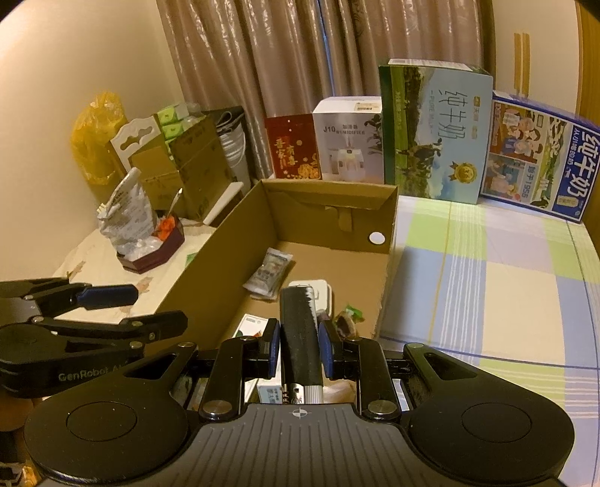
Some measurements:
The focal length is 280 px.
From the lens, point (117, 133) is about 1079 mm away.
From the lens, point (302, 109) is about 1438 mm away.
From the lens, point (167, 48) is about 1311 mm away.
From the lens, point (301, 91) is about 1344 mm away.
